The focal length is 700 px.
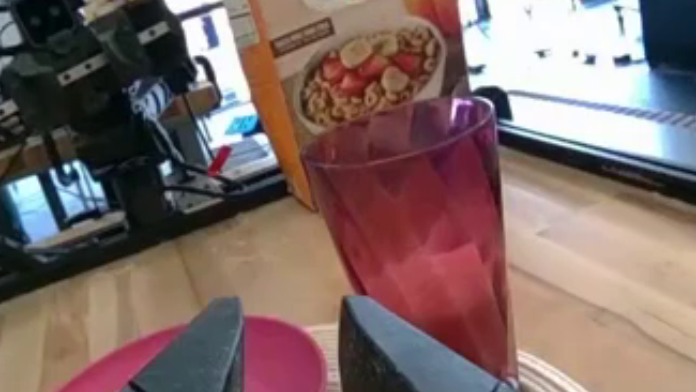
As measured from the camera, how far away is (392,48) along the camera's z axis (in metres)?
0.753

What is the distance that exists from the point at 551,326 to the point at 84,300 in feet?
1.570

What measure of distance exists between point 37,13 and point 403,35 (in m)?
0.376

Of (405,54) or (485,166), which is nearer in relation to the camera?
(485,166)

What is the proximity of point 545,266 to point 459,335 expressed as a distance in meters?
0.183

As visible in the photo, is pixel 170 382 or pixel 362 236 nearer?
pixel 170 382

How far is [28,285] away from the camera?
2.529 feet

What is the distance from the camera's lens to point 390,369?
8.1 cm

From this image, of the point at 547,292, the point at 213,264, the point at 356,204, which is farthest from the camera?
the point at 213,264

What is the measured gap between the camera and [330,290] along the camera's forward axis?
0.581 metres

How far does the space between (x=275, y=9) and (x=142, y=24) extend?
16.0 centimetres

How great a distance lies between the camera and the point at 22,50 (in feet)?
1.817

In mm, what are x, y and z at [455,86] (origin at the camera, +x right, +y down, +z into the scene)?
(114, -120, 789)

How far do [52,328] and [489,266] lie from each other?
18.92 inches

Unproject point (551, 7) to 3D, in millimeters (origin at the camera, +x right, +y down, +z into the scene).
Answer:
(1227, -1160, 4508)

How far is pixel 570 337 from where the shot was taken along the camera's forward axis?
1.402 feet

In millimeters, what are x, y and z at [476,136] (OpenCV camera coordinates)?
(56, -27, 321)

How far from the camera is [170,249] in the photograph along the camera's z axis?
2.554ft

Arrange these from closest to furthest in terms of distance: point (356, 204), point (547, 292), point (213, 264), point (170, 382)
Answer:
1. point (170, 382)
2. point (356, 204)
3. point (547, 292)
4. point (213, 264)

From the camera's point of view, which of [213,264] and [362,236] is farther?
[213,264]

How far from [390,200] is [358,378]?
225 mm

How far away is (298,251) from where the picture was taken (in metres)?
0.677

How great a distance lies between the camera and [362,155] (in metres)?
0.368
